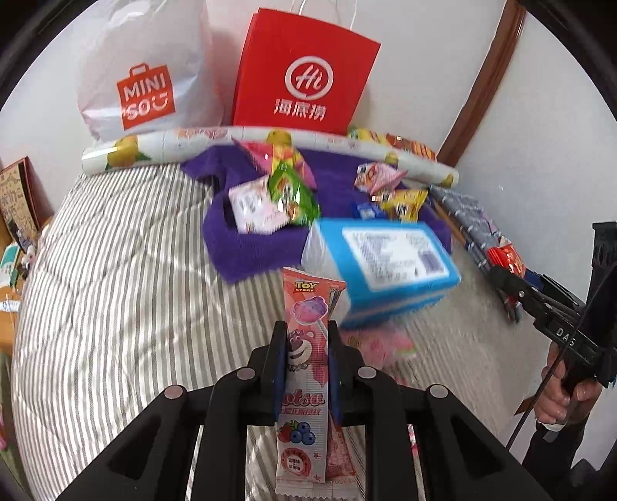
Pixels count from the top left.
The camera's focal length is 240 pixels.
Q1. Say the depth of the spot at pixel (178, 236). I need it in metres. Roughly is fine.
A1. approximately 0.23 metres

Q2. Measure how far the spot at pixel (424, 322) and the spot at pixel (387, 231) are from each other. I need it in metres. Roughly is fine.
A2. approximately 0.12 metres

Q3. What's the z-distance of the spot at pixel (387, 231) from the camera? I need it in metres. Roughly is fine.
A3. approximately 0.23 metres

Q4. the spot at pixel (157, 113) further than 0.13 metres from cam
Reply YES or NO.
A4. YES

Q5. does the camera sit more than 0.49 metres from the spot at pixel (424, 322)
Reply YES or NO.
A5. NO

